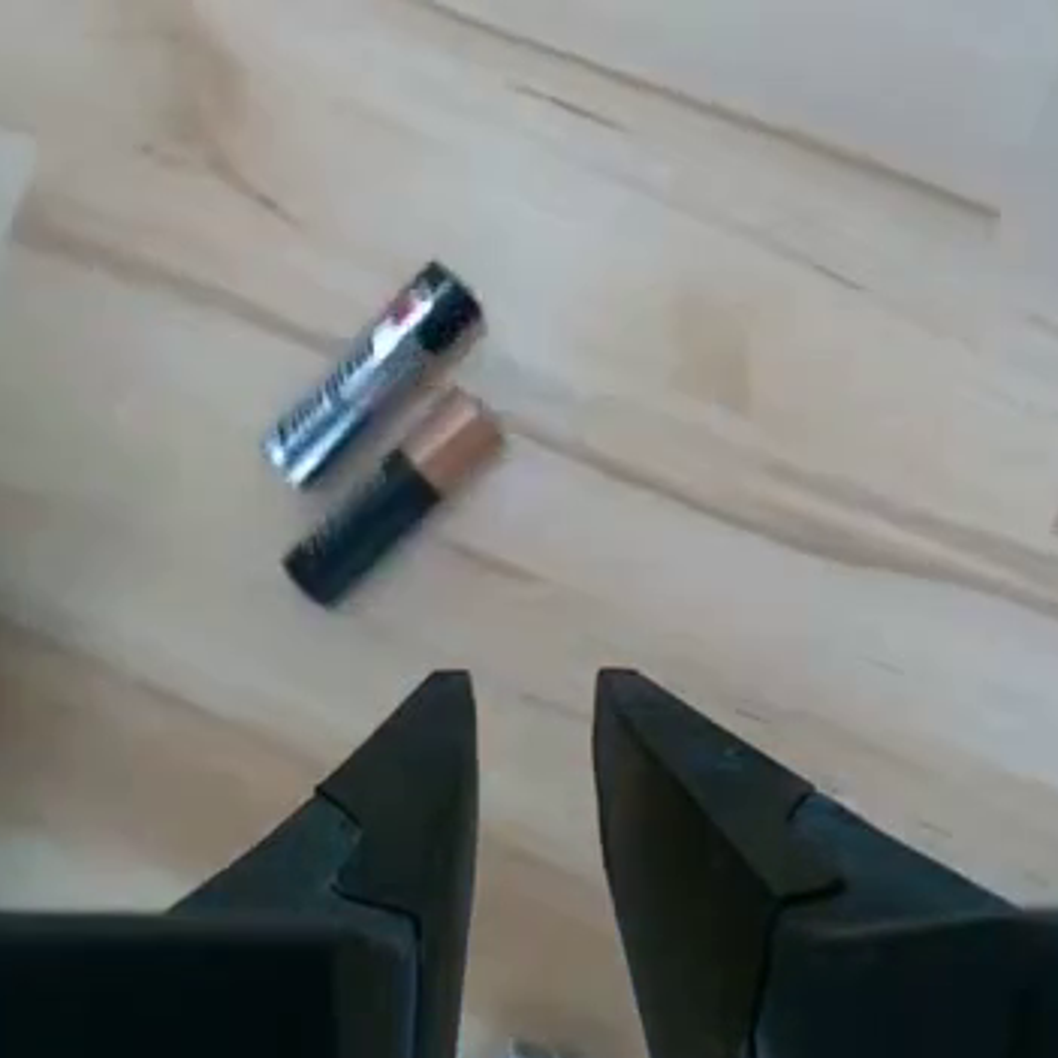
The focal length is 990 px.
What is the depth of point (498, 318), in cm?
19.5
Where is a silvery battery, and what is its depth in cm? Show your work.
Location: (432, 314)
Edges: (280, 468), (463, 285)
Size in pixels = √((463 − 280)² + (468 − 285)²) = 259 px
True size ≈ 5.2 cm
Depth = focal length × true size / size in pixels = 990 × 5.2 / 259 = 19.9 cm
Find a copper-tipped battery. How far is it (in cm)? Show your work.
Location: (453, 441)
Edges: (304, 590), (483, 411)
Size in pixels = √((483 − 304)² + (590 − 411)²) = 253 px
True size ≈ 5.0 cm
Depth = focal length × true size / size in pixels = 990 × 5.0 / 253 = 19.6 cm
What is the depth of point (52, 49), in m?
0.21
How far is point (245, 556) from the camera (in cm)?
20.4
